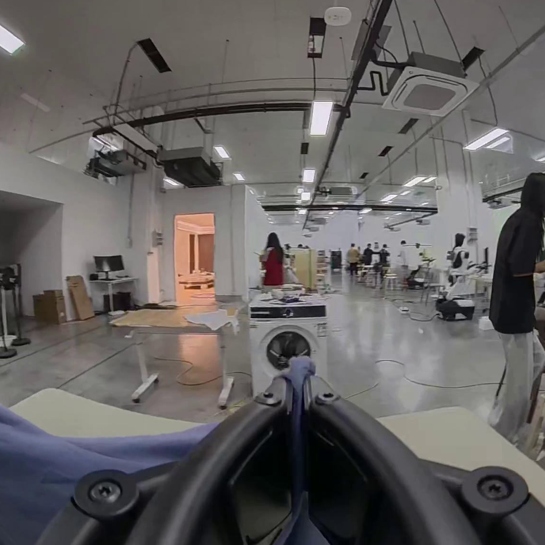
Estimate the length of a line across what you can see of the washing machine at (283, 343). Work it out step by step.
Real size ≈ 59.2 cm
Endpoints: (249, 345), (326, 341)
Apparent size = sqrt((326 - 249)^2 + (345 - 341)^2) = 77 px
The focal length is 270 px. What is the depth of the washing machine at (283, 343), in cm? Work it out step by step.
Depth = focal length * real size / apparent size = 270 * 59.2 / 77 = 207.6 cm
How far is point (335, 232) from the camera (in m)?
8.61
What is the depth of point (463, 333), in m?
3.69
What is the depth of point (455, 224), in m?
6.41
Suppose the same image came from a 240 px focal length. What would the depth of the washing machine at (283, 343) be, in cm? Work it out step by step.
Depth = focal length * real size / apparent size = 240 * 59.2 / 77 = 184.5 cm
